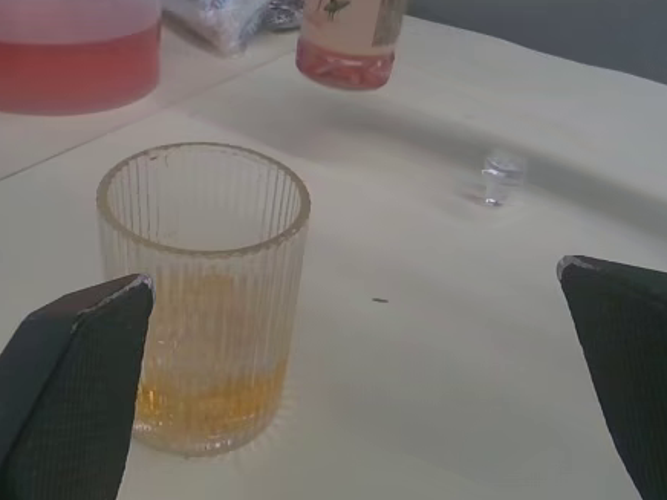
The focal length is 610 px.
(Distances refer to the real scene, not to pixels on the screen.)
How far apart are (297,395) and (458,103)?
1.175 feet

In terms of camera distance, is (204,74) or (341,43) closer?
(341,43)

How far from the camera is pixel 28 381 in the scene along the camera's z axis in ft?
0.207

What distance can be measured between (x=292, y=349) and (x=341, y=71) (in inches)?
8.91

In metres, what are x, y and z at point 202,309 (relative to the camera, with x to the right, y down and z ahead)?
(-0.040, 0.018, 0.183)

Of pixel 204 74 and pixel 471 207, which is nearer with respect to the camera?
pixel 471 207

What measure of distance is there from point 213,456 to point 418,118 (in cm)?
34.3

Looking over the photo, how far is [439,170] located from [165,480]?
0.928ft

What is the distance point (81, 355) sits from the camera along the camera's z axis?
0.071 m

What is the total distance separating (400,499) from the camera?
0.212 m

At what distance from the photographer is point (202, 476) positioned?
8.21 inches

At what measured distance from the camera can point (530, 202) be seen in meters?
0.400

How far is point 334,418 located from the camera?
237mm

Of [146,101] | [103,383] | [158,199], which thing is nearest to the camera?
[103,383]

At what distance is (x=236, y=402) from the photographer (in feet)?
0.703

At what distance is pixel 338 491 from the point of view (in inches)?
8.33

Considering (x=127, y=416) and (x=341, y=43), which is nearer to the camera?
(x=127, y=416)

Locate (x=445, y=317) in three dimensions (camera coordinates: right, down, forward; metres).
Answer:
(0.054, 0.032, 0.296)

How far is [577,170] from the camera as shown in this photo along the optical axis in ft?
1.471

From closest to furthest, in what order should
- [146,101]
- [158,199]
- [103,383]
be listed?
1. [103,383]
2. [158,199]
3. [146,101]

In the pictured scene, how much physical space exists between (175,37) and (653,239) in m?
0.439

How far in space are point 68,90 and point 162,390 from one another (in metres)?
0.281

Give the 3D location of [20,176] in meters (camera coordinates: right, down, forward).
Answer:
(-0.185, -0.043, 0.344)
